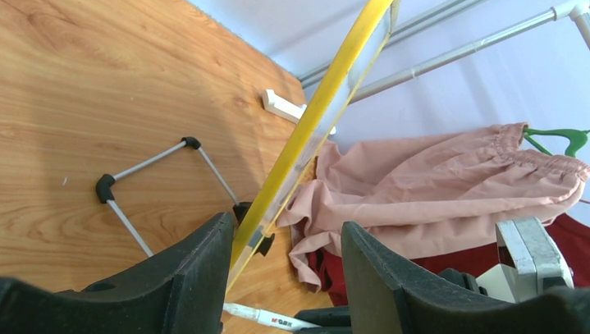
Query: Need the farther of the surface at (432, 269) and the surface at (535, 186) from the camera.
Result: the surface at (432, 269)
Query: I need to know if the surface at (144, 268) is closer than 1 inch to the camera. Reply YES or NO.
Result: NO
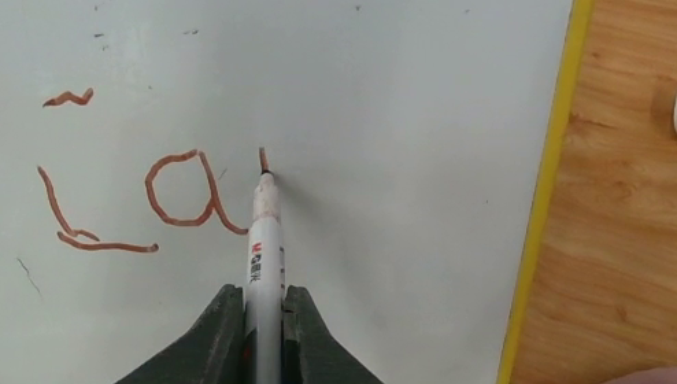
Query: Need the farther of the surface at (644, 296) and the surface at (51, 104) from the camera.
Result: the surface at (644, 296)
Query: I need to know if the surface at (267, 265) is closer than 3 inches to the camera. Reply YES or NO.
Result: NO
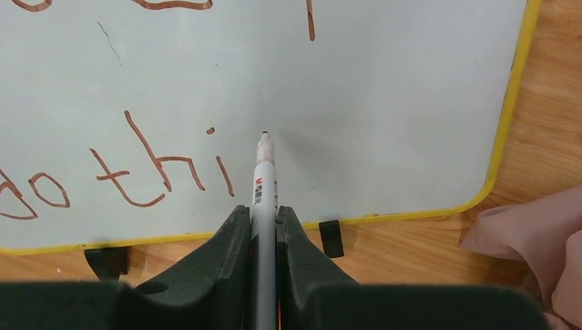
Query: Need the farther of the surface at (31, 55) and the surface at (162, 327) from the camera.
Result: the surface at (31, 55)
Query: I need to know if the surface at (368, 185) is closer than 20 inches to the camera. Reply YES or NO.
Result: YES
